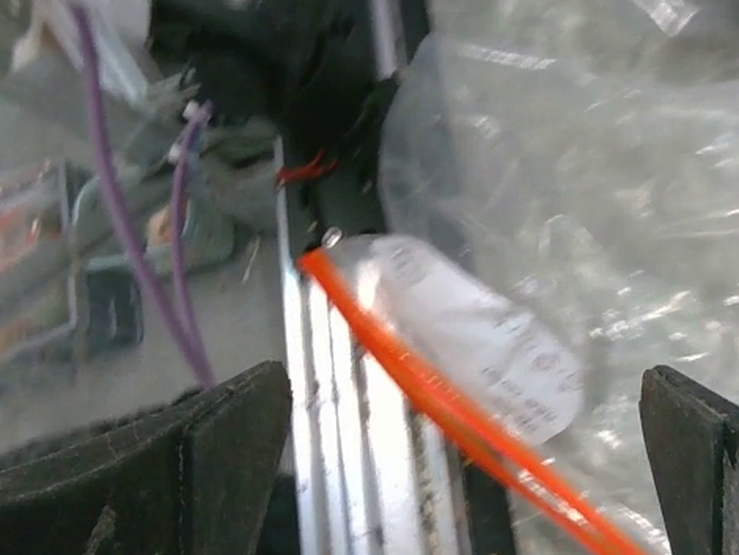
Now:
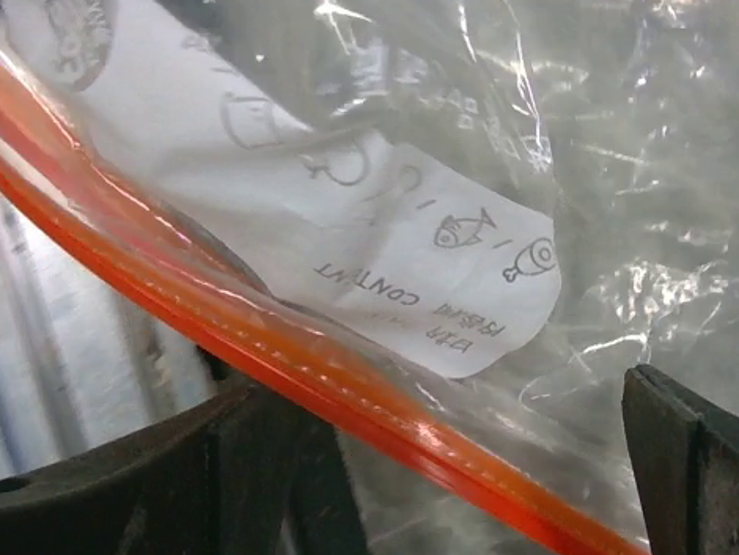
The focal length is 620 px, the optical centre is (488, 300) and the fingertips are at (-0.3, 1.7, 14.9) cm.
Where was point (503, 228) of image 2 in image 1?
[563, 364]
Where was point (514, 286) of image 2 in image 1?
[563, 394]
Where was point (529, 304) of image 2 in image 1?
[568, 405]
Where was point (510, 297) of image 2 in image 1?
[560, 400]
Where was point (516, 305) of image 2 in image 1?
[563, 405]
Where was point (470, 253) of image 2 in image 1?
[547, 374]
